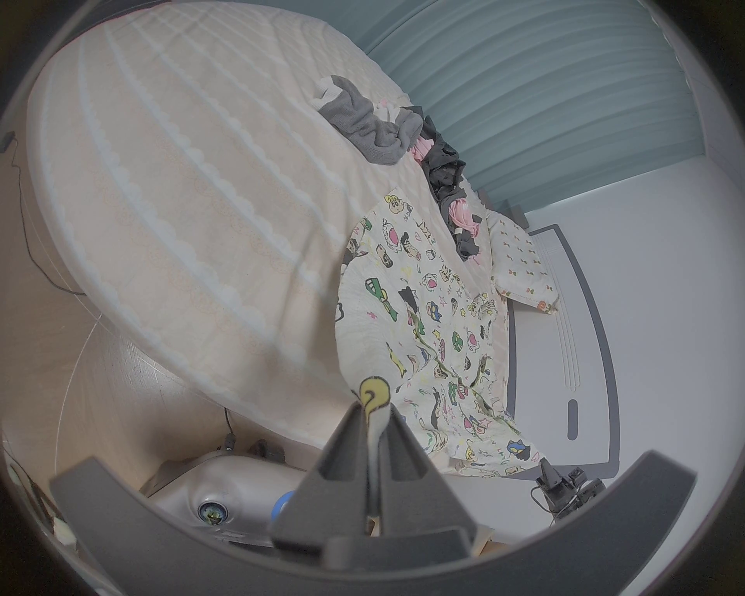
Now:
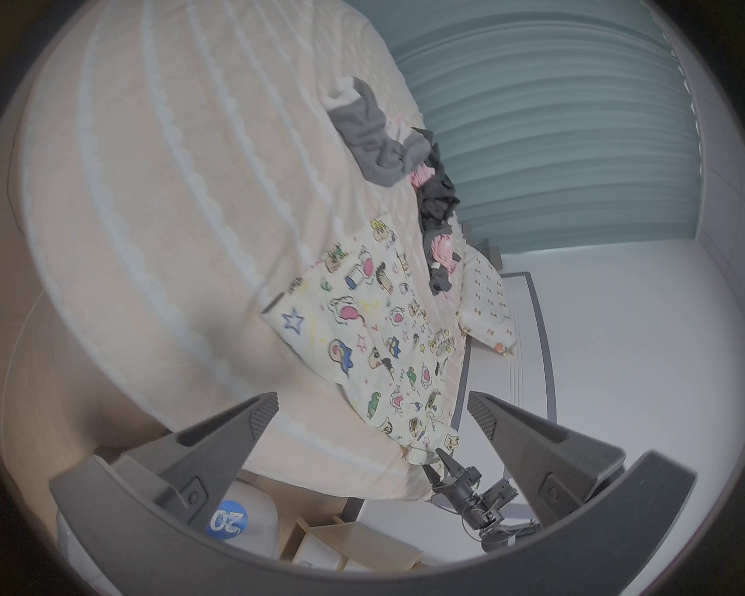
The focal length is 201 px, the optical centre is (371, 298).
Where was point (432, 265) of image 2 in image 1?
[455, 232]
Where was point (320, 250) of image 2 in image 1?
[345, 227]
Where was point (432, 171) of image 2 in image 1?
[431, 142]
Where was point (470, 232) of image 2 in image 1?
[487, 197]
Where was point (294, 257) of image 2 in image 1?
[323, 235]
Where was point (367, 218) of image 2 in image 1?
[380, 194]
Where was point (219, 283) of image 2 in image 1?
[262, 263]
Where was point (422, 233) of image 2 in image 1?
[437, 202]
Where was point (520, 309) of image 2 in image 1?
[555, 262]
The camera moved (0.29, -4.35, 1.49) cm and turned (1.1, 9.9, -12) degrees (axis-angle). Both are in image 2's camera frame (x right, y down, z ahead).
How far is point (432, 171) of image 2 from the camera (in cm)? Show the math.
In image 1: (431, 142)
Lens distortion: too large to triangulate
Depth by eye: about 54.2 cm
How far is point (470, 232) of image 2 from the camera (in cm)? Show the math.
In image 1: (487, 197)
Lens distortion: too large to triangulate
Depth by eye: about 156.5 cm
